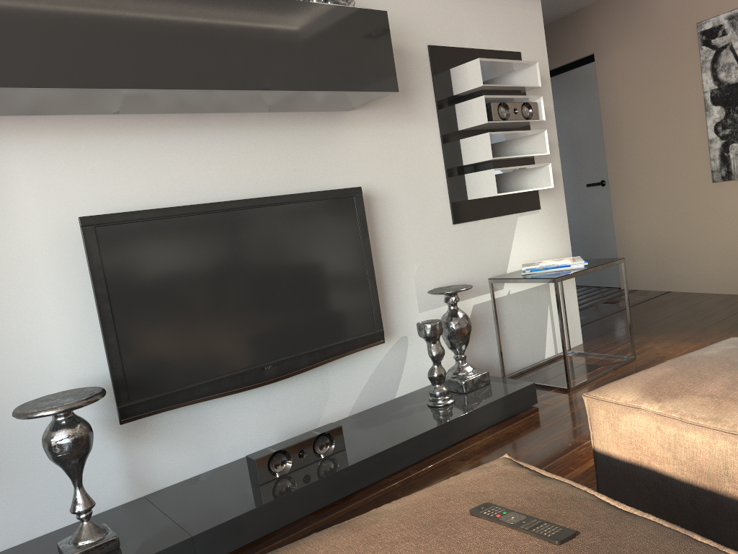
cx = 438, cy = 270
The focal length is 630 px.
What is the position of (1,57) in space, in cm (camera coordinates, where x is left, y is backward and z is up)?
(117, -169, 57)

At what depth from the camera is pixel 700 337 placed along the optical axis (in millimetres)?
3728

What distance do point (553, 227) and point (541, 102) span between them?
77 centimetres

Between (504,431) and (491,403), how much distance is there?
13 centimetres

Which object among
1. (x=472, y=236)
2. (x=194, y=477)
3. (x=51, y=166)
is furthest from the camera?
(x=472, y=236)

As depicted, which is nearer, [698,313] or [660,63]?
[698,313]

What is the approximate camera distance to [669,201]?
5.13 metres

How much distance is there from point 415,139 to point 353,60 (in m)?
0.74

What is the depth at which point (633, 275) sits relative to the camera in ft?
18.3

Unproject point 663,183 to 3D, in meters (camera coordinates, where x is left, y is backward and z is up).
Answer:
(-1.83, -5.15, 0.71)

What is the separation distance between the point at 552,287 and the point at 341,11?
205cm

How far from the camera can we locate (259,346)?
2.42m

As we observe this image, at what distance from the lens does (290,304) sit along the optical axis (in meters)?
2.51

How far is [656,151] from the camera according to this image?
5.15m

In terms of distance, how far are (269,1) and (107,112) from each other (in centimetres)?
68

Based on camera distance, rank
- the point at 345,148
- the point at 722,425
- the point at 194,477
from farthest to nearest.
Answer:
the point at 345,148 → the point at 194,477 → the point at 722,425

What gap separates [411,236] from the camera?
3091 mm

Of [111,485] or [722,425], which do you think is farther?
[111,485]

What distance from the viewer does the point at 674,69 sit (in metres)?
4.88

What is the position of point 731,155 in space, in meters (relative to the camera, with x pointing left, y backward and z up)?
(-2.12, -4.58, 0.83)

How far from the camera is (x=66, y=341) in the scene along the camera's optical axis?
212 centimetres

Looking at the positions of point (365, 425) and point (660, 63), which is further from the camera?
point (660, 63)

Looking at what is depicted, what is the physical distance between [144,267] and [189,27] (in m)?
0.81
